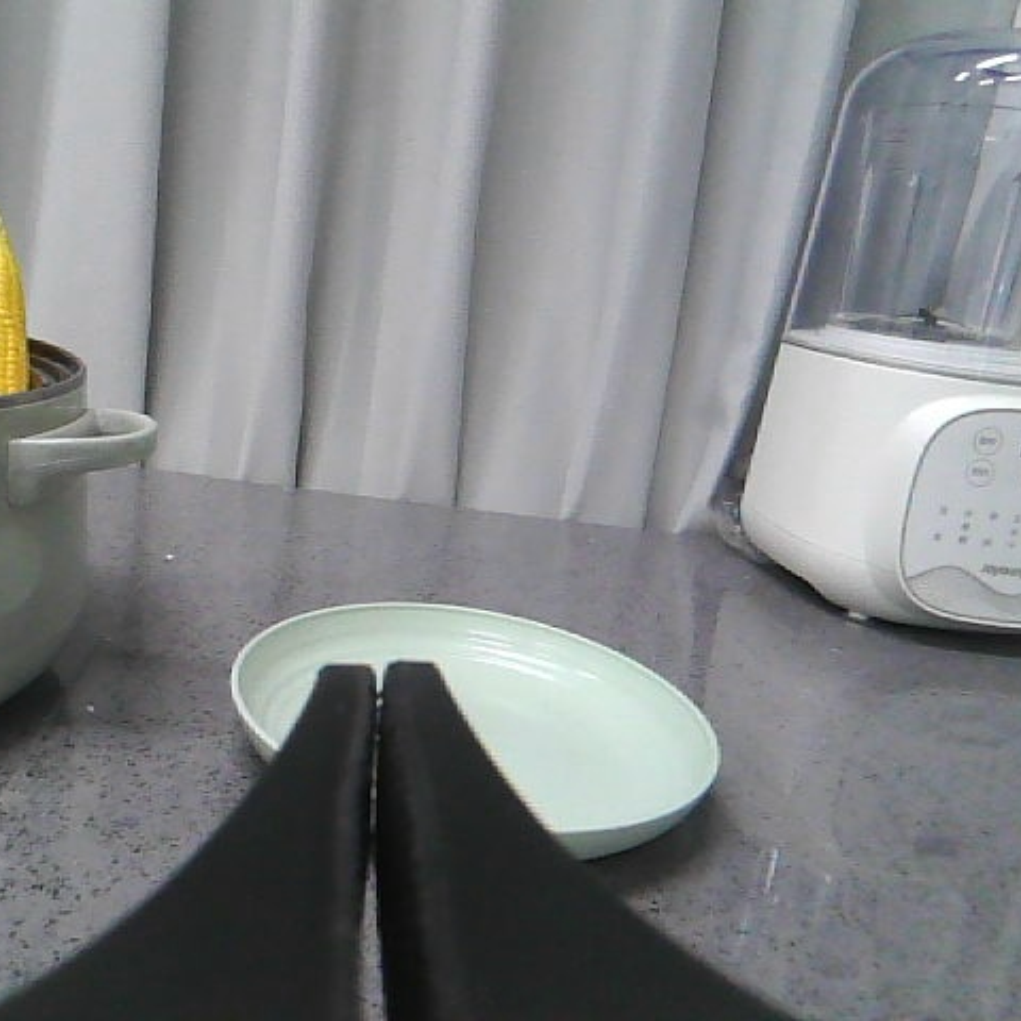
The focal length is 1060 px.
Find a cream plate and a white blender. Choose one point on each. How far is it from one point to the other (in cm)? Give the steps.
Cream plate: at (607, 754), depth: about 44.0 cm
White blender: at (905, 477), depth: about 63.1 cm
Difference in the image plane: about 24.3 cm
Depth difference = 63.1 - 44.0 = 19.1 cm
Straight-line distance = sqrt(difference in the image plane^2 + depth difference^2) = sqrt(24.3^2 + 19.1^2) = 30.9 cm
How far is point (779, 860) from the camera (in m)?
0.399
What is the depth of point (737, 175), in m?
0.802
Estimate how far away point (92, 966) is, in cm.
6.3
